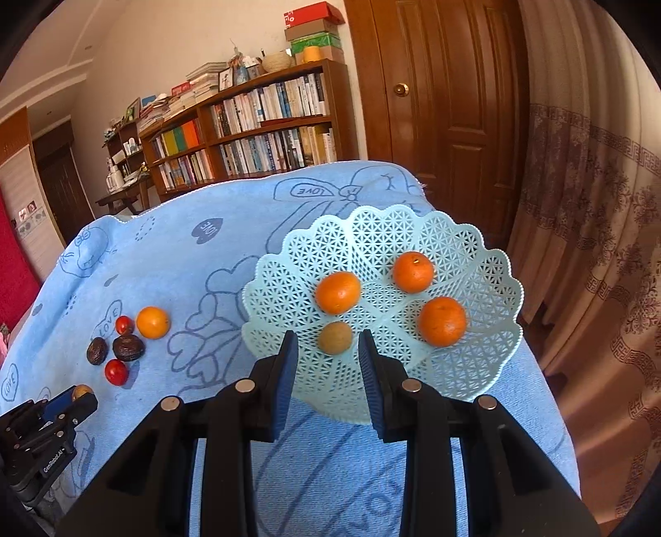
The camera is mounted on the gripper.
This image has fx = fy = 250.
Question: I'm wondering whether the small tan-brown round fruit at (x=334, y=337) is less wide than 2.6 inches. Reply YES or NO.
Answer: YES

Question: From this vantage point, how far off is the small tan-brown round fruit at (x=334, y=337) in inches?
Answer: 7.4 inches

